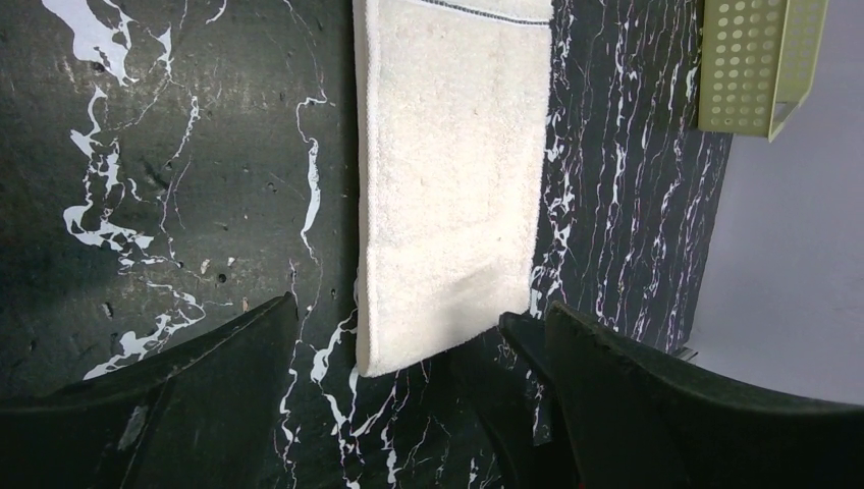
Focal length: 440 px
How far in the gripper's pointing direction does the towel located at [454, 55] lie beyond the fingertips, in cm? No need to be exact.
Approx. 17 cm.
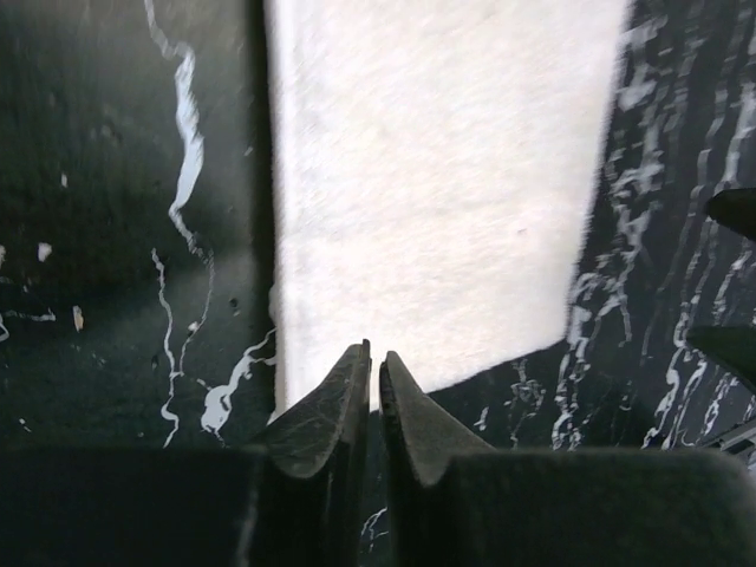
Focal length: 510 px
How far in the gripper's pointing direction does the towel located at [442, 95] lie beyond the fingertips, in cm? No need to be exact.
Approx. 9 cm.
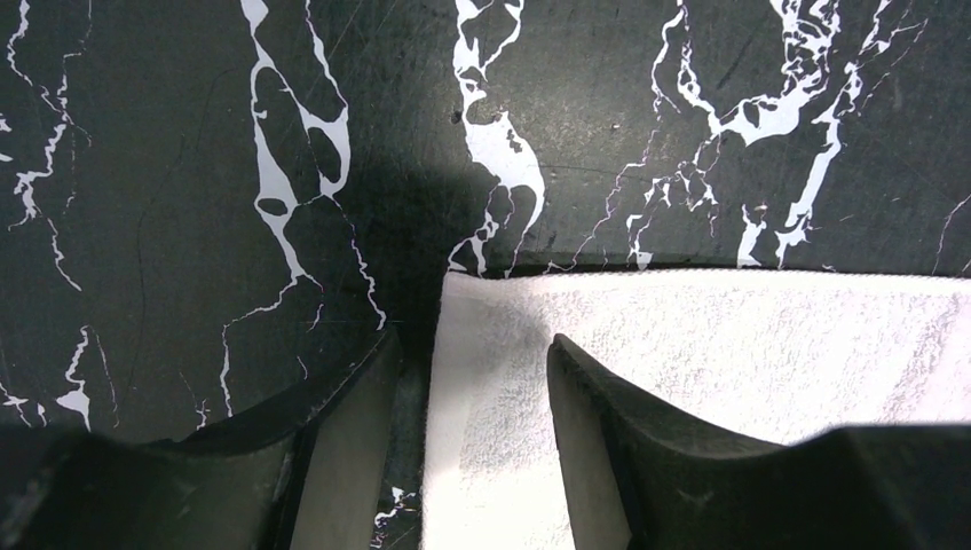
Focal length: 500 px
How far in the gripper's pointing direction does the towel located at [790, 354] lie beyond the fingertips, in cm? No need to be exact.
Approx. 1 cm.
